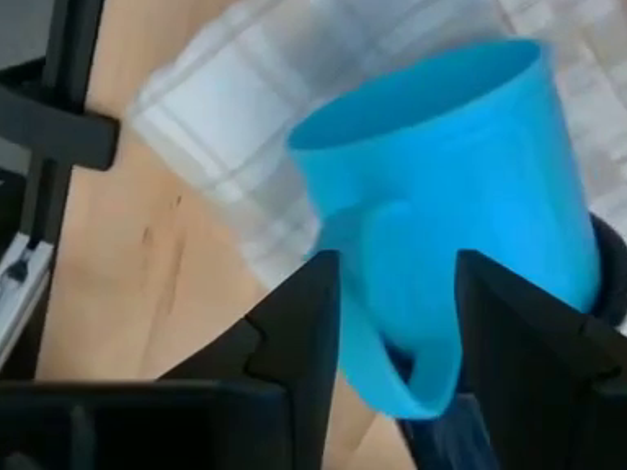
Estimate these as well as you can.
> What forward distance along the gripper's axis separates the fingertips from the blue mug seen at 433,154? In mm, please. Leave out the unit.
26
